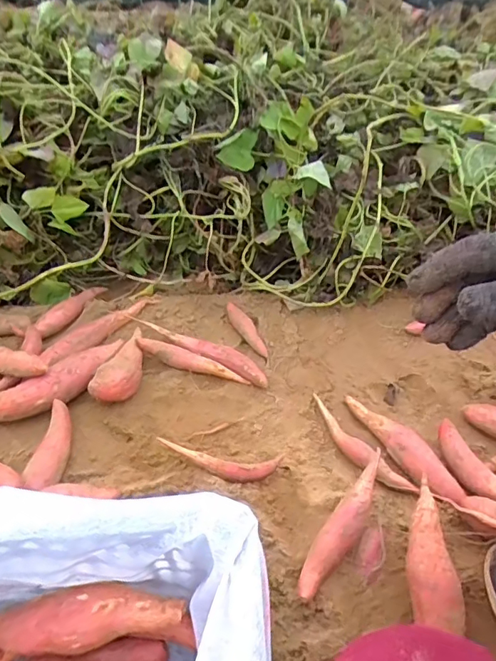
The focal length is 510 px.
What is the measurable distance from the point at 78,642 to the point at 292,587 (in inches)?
10.02

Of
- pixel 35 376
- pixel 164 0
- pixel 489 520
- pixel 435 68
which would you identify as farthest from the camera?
pixel 164 0

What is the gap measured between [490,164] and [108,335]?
2.347 ft

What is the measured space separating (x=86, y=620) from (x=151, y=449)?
0.270 meters

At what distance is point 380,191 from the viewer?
0.893 metres

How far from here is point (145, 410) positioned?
0.796 m

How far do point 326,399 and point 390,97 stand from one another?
553 mm

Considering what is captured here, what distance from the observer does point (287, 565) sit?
628 millimetres

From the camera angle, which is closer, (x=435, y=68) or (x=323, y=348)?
(x=323, y=348)

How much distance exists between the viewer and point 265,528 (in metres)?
0.650

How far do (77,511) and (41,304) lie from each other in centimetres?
62.1

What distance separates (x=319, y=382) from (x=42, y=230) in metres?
0.564

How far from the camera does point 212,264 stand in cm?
108.4

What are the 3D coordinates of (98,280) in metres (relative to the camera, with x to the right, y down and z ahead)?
(-0.311, -0.103, 1.055)

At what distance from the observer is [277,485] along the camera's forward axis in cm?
69.8

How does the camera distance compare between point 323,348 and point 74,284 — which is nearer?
point 323,348

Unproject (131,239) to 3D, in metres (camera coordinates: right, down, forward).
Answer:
(-0.234, -0.183, 1.019)

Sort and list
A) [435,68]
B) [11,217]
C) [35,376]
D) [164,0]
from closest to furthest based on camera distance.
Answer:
[35,376] → [11,217] → [435,68] → [164,0]

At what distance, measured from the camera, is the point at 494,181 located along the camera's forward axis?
34.07 inches

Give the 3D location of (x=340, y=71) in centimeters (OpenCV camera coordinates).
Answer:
(18.6, -52.3, 102.2)

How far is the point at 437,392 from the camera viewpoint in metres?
0.848

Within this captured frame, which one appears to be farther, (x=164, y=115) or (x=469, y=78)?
(x=469, y=78)

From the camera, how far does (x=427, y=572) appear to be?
601 millimetres
